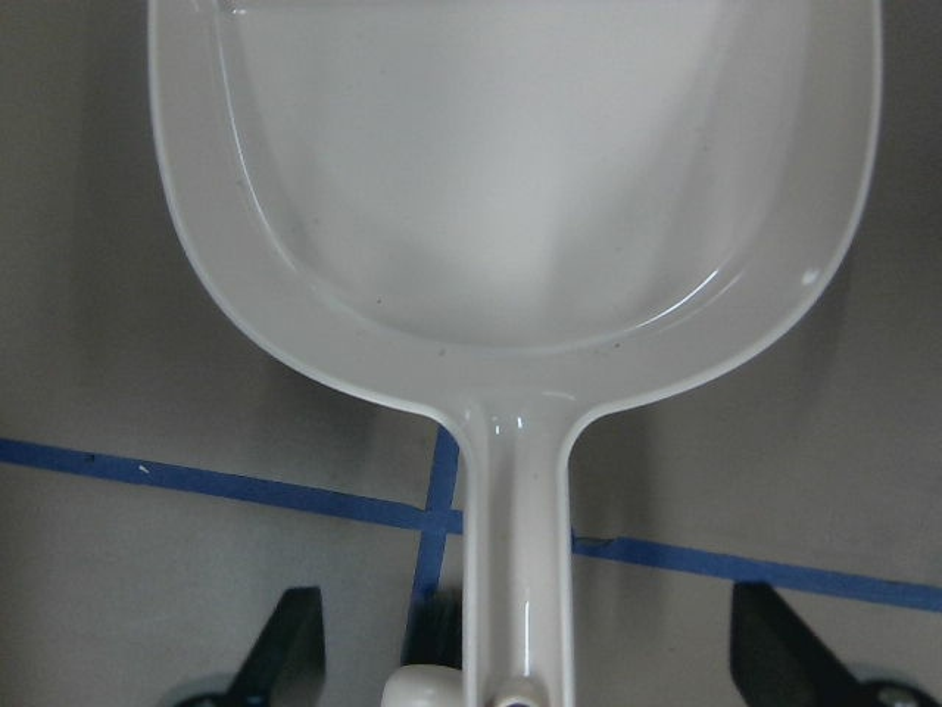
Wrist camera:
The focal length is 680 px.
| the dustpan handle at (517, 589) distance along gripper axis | 31 mm |
